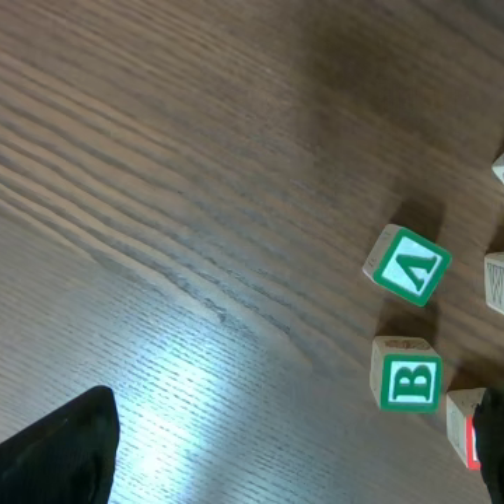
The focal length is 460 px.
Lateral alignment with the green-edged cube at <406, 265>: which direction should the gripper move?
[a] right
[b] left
a

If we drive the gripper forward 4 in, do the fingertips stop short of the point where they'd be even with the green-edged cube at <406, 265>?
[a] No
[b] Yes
b

